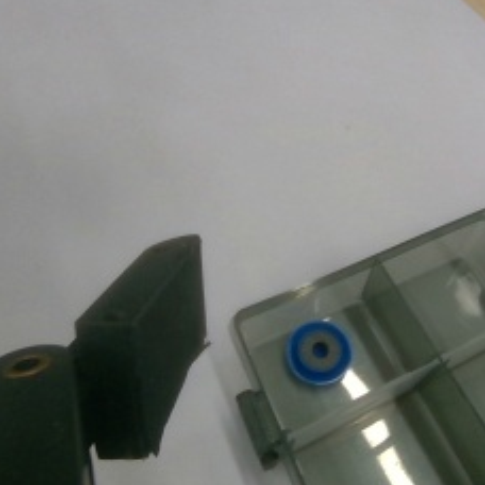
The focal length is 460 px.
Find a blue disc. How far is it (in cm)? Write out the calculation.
Pixel: (318, 347)
Endpoints: (286, 353), (352, 353)
Apparent size = 352 - 286 = 66 px
Real size ≈ 2.9 cm
Depth = focal length × real size / apparent size = 460 × 2.9 / 66 = 20.2 cm
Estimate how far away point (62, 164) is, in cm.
25.9
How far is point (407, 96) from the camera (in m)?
0.32
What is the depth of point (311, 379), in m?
0.20
